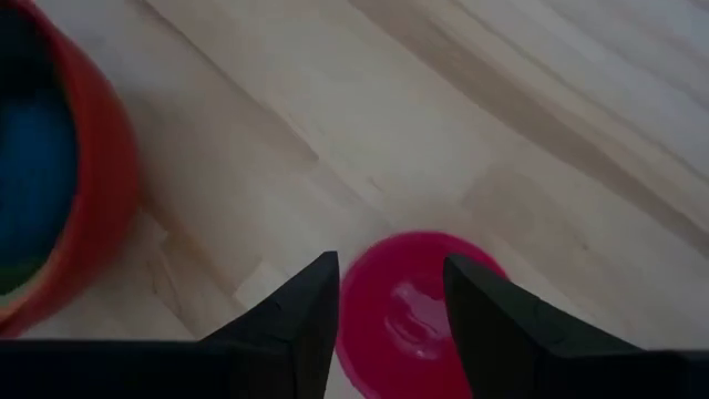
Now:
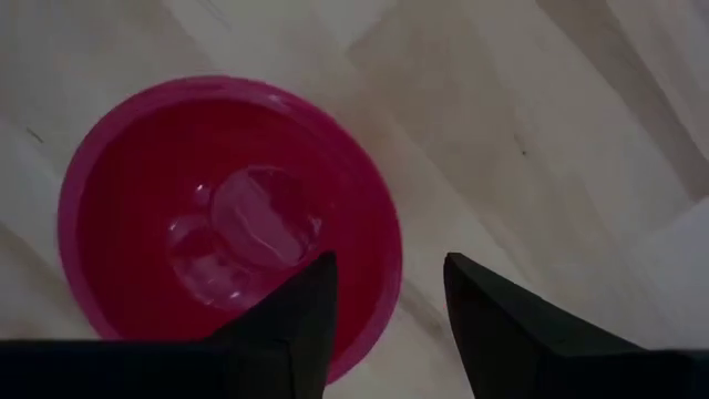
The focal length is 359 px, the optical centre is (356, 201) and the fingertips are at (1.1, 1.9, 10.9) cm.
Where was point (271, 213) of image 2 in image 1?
[434, 300]
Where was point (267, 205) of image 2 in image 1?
[429, 297]
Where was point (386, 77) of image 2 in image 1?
[486, 212]
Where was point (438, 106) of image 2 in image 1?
[521, 225]
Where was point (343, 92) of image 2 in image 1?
[462, 224]
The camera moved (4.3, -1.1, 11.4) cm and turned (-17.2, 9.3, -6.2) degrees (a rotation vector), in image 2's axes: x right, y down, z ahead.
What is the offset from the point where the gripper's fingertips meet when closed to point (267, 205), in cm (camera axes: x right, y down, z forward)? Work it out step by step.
Match in image 1: (429, 297)
Lens distortion: small
Corrected for the turn = (429, 297) rotated by (17.2, -9.3, 6.2) degrees = (363, 190)
Parallax in x = 363 − 267 = 96 px
Pixels from centre = 363 − 356 = 7 px
Depth = (focal length × move right − pixels from centre × move ahead) ÷ parallax = (359 × 4.3 − 7 × 11.4) ÷ 96 = (1543.7 − 79.8) ÷ 96 = 1463.9 ÷ 96 = 15.2 cm
Right of the camera = (x − centre x) × depth ÷ focal length = (267 − 356) × 15.2 ÷ 359 = -3.8 cm
Down from the camera = (y − centre y) × depth ÷ focal length = (205 − 201) × 15.2 ÷ 359 = 0.2 cm
Offset = (right, down, depth) − fingertips = (-3.8, 0.2, 15.2) − (1.1, 1.9, 10.9) = (-4.9, -1.7, 4.3) cm
Would closing now pinch that exact spot? no
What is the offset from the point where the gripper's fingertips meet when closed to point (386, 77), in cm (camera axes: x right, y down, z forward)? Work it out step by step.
Match in image 1: (486, 212)
Lens distortion: small
Corrected for the turn = (486, 212) rotated by (17.2, -9.3, 6.2) degrees = (430, 115)
Parallax in x = 430 − 386 = 44 px
Pixels from centre = 430 − 356 = 74 px
Depth = (focal length × move right − pixels from centre × move ahead) ÷ parallax = (359 × 4.3 − 74 × 11.4) ÷ 44 = (1543.7 − 843.6) ÷ 44 = 700.1 ÷ 44 = 15.9 cm
Right of the camera = (x − centre x) × depth ÷ focal length = (386 − 356) × 15.9 ÷ 359 = 1.3 cm
Down from the camera = (y − centre y) × depth ÷ focal length = (77 − 201) × 15.9 ÷ 359 = -5.5 cm
Offset = (right, down, depth) − fingertips = (1.3, -5.5, 15.9) − (1.1, 1.9, 10.9) = (0.2, -7.4, 5.0) cm
Would closing now pinch that exact spot? no
